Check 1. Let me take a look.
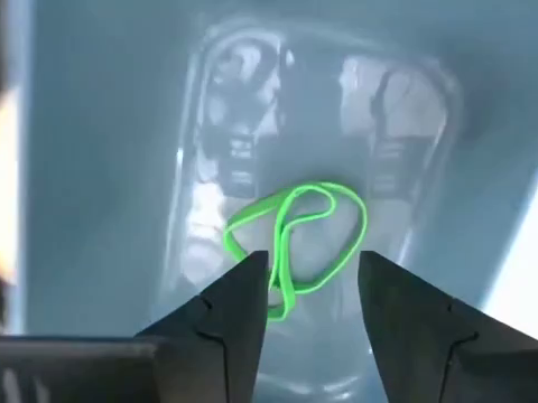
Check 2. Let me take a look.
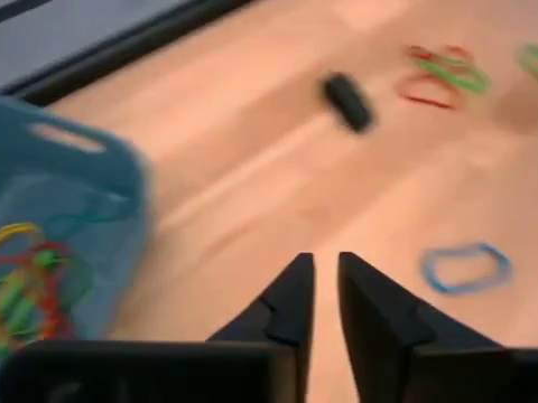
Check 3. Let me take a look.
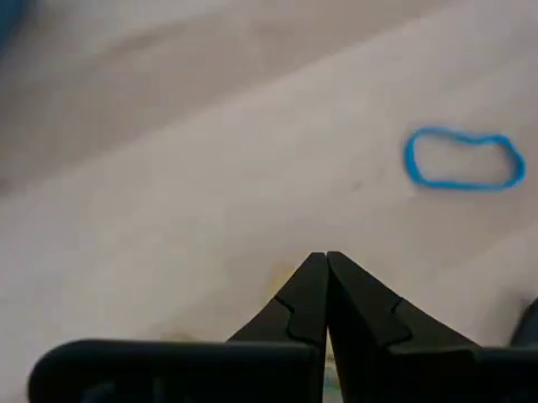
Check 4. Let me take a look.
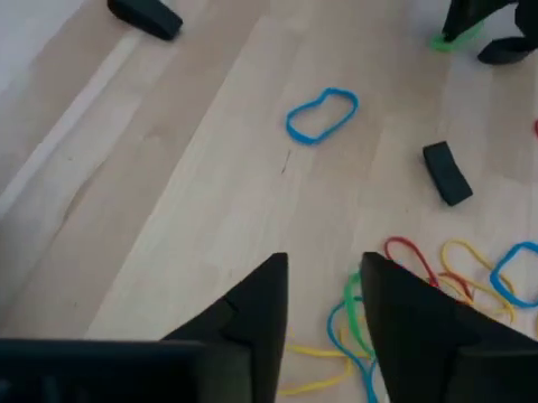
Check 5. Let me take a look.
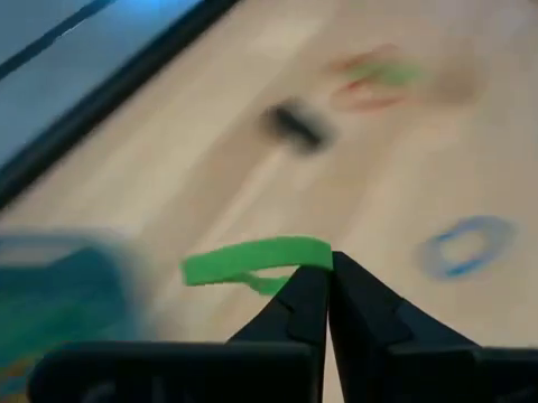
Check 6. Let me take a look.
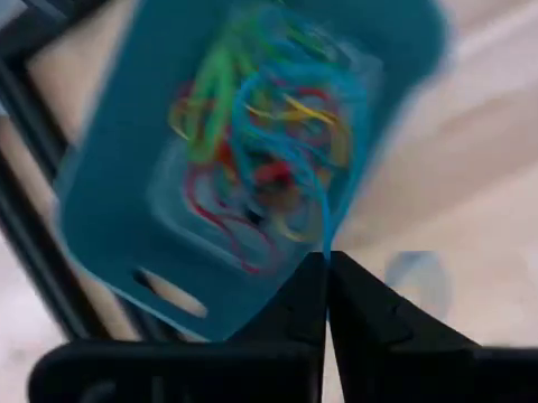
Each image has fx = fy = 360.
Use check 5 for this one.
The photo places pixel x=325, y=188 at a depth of 31.4 cm.
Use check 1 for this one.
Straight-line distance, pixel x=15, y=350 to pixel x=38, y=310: 8.2 cm.
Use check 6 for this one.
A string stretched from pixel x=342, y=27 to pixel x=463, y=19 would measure 7.7 cm.
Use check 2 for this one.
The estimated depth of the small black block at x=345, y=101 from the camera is 32.2 cm.
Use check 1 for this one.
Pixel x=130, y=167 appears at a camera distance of 13.3 cm.
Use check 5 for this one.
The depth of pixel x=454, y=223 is 30.4 cm.
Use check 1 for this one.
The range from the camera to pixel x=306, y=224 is 16.7 cm.
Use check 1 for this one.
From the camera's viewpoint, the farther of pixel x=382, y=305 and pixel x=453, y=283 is pixel x=453, y=283.
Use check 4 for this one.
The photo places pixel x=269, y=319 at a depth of 7.0 cm.
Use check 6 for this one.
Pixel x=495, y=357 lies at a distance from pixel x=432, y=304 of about 24.2 cm.
